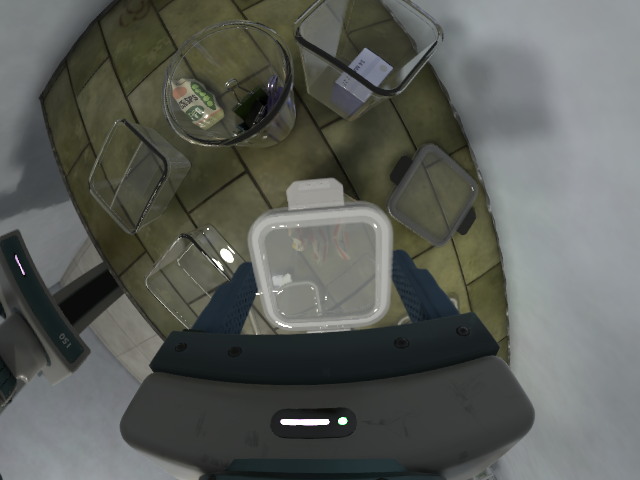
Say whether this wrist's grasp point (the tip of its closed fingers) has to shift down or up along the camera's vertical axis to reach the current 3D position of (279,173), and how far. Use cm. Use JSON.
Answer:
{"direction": "up", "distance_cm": 10.1}

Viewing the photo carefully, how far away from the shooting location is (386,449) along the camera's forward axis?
3.5cm

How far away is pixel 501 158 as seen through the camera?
0.23 metres

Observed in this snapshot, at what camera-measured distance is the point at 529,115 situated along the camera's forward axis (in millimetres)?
152

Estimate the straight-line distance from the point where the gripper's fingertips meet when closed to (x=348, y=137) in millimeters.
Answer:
189

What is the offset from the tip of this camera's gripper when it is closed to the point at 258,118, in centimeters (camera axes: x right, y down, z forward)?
(-7.0, -15.3, 7.9)

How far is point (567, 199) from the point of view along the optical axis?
0.15m

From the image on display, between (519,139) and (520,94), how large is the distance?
2.08 inches

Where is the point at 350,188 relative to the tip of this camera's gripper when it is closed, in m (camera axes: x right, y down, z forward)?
(0.036, -0.084, 0.137)

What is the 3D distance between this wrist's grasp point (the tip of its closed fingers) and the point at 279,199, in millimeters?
163

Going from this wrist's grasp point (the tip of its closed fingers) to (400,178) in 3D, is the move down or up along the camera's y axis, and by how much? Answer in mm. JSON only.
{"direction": "up", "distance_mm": 96}

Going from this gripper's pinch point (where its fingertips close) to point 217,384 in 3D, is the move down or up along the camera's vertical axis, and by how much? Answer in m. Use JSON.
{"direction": "down", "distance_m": 0.020}

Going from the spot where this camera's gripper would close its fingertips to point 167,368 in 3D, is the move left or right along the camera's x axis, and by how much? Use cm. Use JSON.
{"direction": "left", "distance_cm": 4.9}

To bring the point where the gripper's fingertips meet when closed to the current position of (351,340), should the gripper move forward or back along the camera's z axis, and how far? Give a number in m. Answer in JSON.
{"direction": "back", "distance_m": 0.093}

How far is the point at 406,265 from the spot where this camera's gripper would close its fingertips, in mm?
55

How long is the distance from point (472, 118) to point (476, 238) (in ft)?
0.59

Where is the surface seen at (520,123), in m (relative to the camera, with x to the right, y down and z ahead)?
(0.202, -0.118, 0.170)

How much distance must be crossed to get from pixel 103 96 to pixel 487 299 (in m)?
0.74

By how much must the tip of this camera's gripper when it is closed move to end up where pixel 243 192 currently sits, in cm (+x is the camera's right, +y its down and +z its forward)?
(-9.9, -8.0, 13.3)

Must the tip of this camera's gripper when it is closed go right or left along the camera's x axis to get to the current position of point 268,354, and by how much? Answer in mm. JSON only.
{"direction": "left", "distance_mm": 17}
